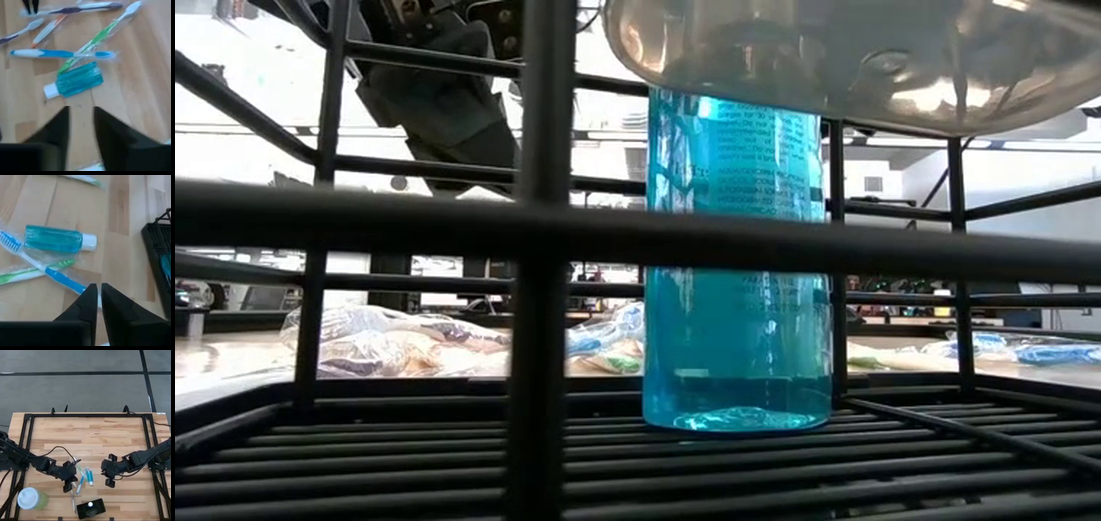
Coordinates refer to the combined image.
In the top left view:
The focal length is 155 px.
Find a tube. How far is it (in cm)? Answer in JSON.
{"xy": [74, 81], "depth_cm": 23.4}
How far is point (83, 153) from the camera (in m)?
0.22
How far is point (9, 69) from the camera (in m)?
0.28
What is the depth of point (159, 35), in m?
0.25
